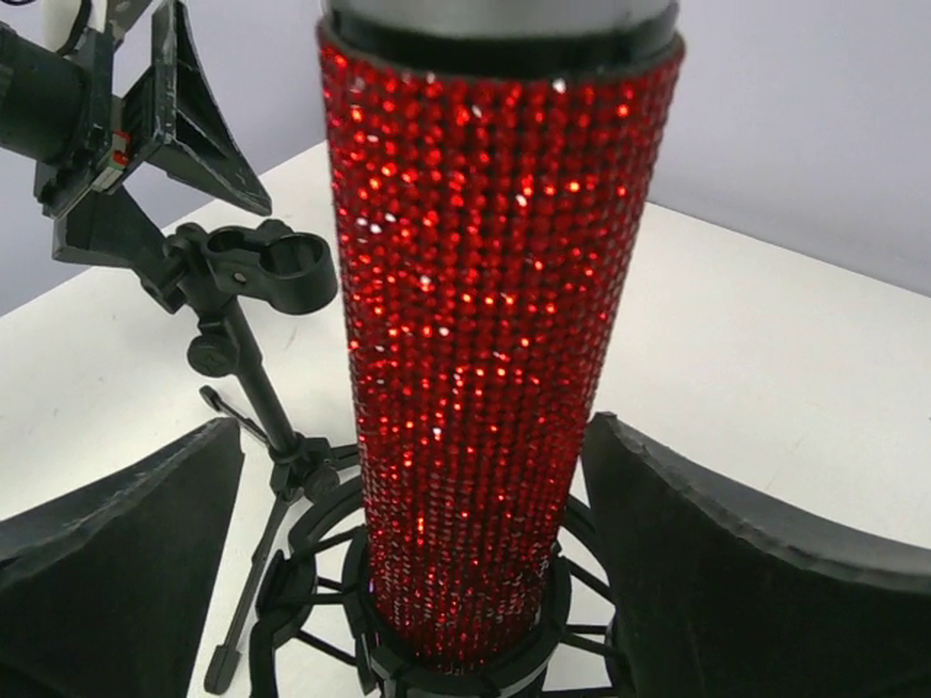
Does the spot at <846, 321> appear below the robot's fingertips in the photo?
no

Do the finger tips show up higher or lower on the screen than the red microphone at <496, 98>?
lower

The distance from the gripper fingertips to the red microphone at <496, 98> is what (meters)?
0.101

